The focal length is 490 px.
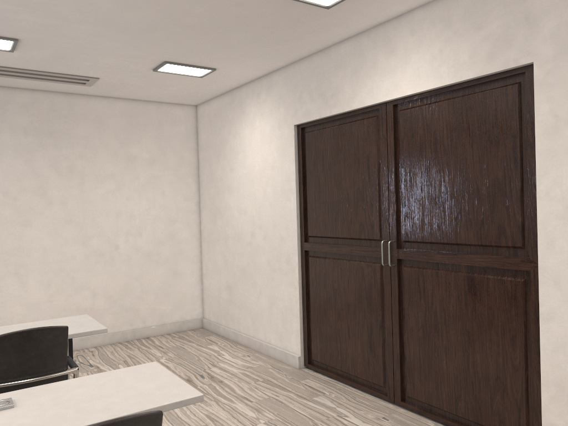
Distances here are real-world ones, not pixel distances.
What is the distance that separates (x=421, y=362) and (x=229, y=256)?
2873 mm

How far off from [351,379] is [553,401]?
1.80 m

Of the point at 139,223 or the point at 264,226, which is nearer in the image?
the point at 264,226

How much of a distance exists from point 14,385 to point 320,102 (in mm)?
3118

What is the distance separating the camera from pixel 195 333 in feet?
20.3

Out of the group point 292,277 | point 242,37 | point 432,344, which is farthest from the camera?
point 292,277

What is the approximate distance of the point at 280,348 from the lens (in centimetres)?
501

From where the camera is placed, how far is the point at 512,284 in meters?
2.99

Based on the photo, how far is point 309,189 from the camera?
4.61 m

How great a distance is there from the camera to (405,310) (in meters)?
3.69

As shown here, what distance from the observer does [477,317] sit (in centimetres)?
319

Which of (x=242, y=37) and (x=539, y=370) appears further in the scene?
(x=242, y=37)

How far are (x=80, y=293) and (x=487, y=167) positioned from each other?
15.1 feet

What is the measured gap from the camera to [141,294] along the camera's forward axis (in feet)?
19.9

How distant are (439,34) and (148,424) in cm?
295

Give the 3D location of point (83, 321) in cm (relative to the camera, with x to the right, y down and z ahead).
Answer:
(-144, 78, 353)

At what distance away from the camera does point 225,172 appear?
5880 millimetres

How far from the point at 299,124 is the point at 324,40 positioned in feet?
2.83

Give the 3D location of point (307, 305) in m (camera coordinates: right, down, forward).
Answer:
(0.22, 0.88, 4.71)

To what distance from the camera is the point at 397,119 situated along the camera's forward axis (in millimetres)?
3719

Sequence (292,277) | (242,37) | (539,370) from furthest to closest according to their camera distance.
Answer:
1. (292,277)
2. (242,37)
3. (539,370)

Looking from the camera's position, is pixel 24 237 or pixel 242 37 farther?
pixel 24 237

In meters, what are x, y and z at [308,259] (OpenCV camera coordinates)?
(0.23, 0.44, 4.70)
